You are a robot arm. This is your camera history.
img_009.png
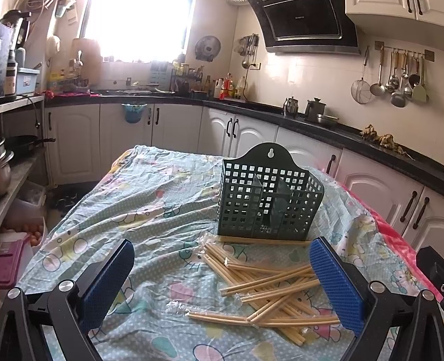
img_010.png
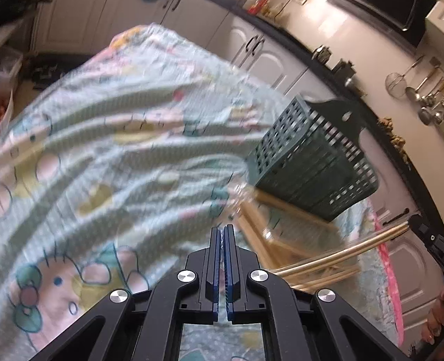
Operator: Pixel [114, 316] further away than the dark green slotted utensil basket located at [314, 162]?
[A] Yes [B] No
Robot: B
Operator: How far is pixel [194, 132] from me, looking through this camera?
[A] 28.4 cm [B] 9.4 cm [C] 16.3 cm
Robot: A
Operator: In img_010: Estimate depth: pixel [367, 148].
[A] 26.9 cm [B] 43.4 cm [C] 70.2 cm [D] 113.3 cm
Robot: C
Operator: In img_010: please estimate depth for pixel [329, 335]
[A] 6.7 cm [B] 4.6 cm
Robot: B
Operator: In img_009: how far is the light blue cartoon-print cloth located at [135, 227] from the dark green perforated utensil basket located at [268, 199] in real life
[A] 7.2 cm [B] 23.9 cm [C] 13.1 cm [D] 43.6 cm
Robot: B
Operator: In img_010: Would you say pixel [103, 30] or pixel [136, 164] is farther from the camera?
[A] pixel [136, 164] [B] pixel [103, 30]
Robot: B
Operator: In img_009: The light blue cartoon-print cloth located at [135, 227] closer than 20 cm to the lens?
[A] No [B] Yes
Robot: A
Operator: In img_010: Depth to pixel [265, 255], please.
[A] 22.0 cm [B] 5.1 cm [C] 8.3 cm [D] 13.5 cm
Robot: A
